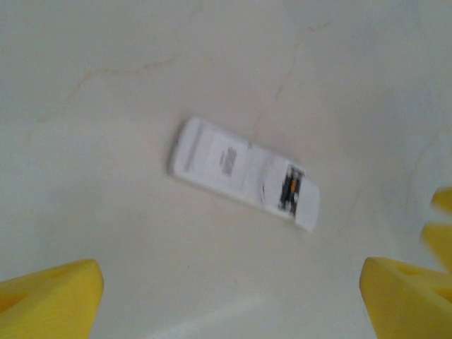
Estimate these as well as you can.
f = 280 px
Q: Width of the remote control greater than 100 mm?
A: Nope
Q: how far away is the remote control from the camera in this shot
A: 244 mm
